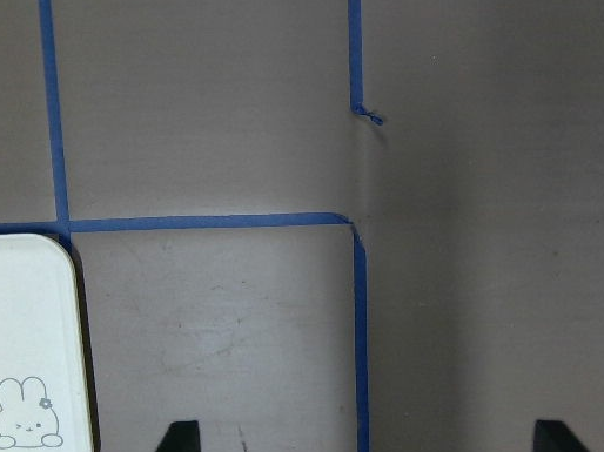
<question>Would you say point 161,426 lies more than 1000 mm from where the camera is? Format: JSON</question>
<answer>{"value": false}</answer>
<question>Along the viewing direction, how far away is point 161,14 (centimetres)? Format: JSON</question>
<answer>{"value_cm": 42.8}</answer>
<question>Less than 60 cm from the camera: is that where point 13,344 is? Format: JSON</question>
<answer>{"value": true}</answer>
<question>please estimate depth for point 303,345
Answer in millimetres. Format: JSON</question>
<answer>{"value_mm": 453}</answer>
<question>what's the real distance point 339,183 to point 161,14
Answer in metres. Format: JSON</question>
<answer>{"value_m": 0.189}</answer>
